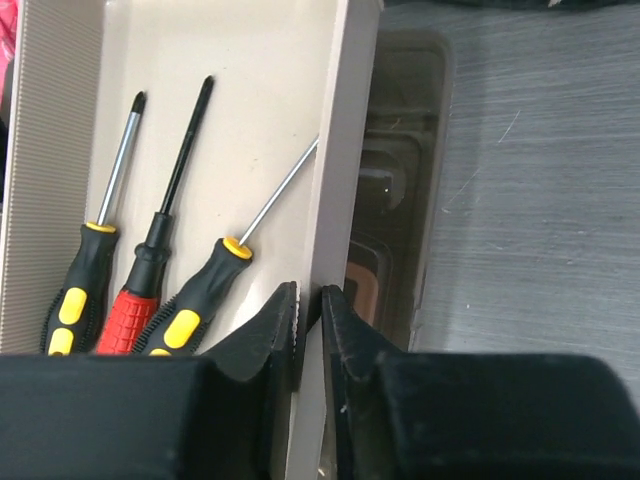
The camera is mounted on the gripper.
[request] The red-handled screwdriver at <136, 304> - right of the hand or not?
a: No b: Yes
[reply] a: No
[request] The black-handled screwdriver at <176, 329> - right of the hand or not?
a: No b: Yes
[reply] a: No
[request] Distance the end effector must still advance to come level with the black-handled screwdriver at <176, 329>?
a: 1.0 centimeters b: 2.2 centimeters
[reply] a: 1.0 centimeters
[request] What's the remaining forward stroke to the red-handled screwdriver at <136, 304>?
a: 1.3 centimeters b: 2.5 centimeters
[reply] b: 2.5 centimeters
